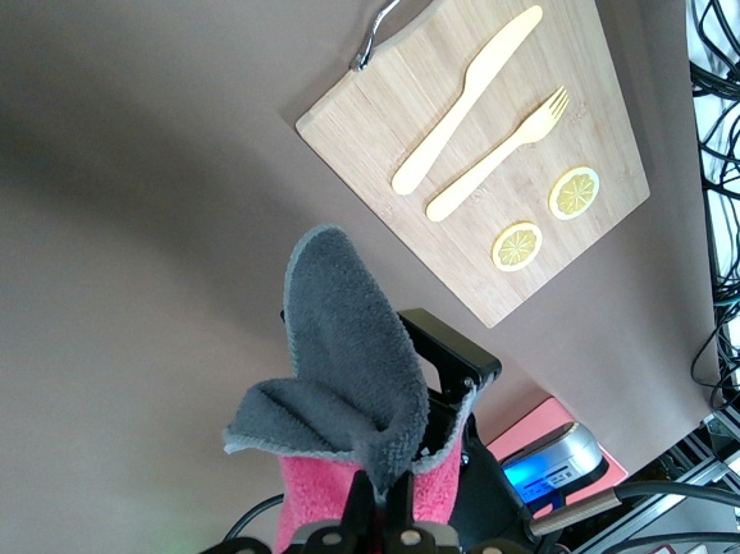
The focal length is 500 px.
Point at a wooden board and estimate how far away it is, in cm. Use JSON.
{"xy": [368, 122], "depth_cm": 38.3}
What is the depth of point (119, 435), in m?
0.49
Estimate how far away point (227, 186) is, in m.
0.38
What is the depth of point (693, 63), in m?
0.50
